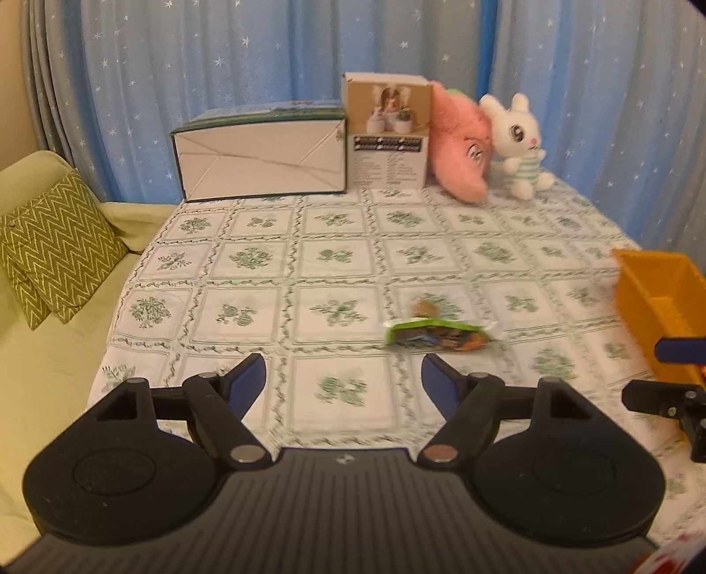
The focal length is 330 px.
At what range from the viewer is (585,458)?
0.048 meters

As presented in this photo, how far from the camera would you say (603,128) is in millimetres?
610

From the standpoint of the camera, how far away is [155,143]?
0.879 metres

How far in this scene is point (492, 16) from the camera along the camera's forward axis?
490 mm

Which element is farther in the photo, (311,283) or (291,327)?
(311,283)

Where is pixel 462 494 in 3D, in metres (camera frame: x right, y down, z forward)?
(0.021, 0.039, 0.047)

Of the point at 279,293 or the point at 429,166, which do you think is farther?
the point at 429,166

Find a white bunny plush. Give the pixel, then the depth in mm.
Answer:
(521, 141), 463 mm

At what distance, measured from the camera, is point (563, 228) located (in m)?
0.453

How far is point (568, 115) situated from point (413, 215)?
0.611 m

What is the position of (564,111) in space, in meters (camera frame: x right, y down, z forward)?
(0.567, -0.434, 0.628)

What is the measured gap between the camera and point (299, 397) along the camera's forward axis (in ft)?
0.818

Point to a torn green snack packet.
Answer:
(437, 334)

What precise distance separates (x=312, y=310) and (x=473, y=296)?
0.172 meters

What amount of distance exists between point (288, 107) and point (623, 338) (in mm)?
606

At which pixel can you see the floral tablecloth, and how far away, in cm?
[274, 265], 37.3 cm

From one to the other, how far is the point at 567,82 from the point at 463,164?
0.491 meters

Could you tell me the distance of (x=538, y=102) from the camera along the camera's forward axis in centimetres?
59.0

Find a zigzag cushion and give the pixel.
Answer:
[53, 252]

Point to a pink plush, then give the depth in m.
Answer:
(459, 141), 0.498 m

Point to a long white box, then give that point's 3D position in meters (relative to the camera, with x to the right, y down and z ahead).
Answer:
(265,155), at (-0.120, -0.189, 0.468)

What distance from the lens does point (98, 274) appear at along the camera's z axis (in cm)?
83.5

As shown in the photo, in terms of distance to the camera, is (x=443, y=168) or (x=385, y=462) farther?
(x=443, y=168)
